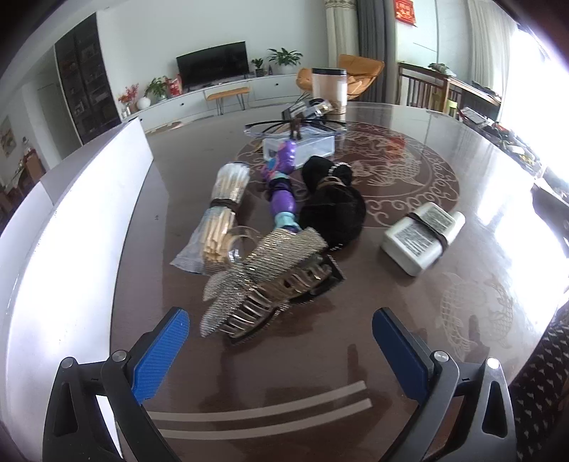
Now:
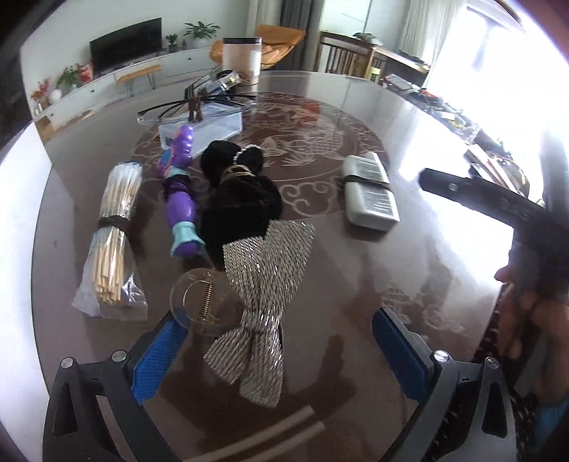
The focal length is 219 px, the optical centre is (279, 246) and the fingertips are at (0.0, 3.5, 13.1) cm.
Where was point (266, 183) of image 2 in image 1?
[355, 193]
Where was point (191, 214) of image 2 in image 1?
[292, 208]
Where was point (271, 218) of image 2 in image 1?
[357, 220]
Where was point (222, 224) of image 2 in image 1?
[317, 218]
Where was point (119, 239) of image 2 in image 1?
[230, 217]
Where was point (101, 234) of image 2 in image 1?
[215, 210]
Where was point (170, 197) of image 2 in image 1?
[274, 193]
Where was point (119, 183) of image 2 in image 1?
[231, 176]
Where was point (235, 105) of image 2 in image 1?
[328, 130]
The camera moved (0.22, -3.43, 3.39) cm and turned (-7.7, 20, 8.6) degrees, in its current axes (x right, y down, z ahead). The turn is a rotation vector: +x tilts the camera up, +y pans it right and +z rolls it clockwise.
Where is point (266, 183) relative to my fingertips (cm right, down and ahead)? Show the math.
In image 1: (355, 193)
Lens distortion: too large to triangulate
Depth by eye ~ 16.3 cm
Right of the camera = (x - centre x) * depth / focal length = (266 - 279) * 16.3 / 219 = -1.0 cm
Down from the camera = (y - centre y) * depth / focal length = (183 - 246) * 16.3 / 219 = -4.7 cm
Offset = (right, down, depth) - fingertips = (-1.0, -4.7, 16.3) - (0.0, 3.5, 13.1) = (-1.0, -8.2, 3.2) cm
Between the fingers? no
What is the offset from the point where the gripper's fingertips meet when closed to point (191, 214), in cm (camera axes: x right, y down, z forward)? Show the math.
In image 1: (292, 208)
Lens distortion: small
Corrected for the turn = (292, 208) rotated by (7.7, -20, -8.6) degrees = (204, 178)
Disparity in y = 178 - 214 = -36 px
Pixels from centre = 178 - 246 = -68 px
Depth = (focal length * move down - pixels from centre * move ahead) / disparity = (219 * (-3.43) - (-68) * 3.39) / (-36) = (-751.17 - (-230.52)) / (-36) = -520.65 / (-36) = 14.5 cm
Right of the camera ~ -6.2 cm
Down from the camera ~ -2.2 cm
Offset = (right, down, depth) - fingertips = (-6.2, -2.2, 14.5) - (0.0, 3.5, 13.1) = (-6.2, -5.7, 1.4) cm
Between the fingers? no
